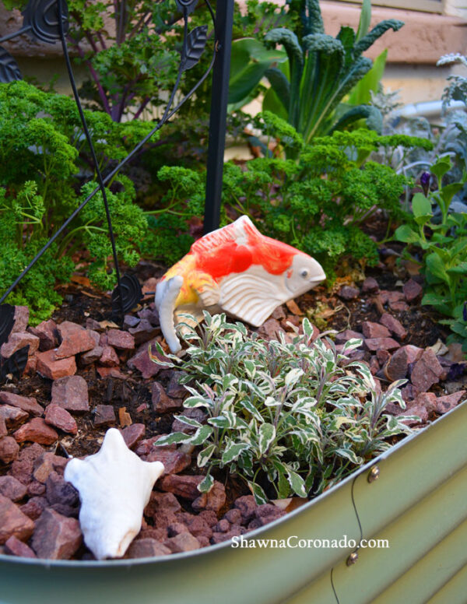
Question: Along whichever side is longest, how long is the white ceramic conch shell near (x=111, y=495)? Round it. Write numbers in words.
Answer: twelve centimetres

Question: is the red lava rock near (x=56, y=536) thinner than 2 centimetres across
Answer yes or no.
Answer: no

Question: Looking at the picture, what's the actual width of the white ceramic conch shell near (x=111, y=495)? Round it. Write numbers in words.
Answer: eight centimetres

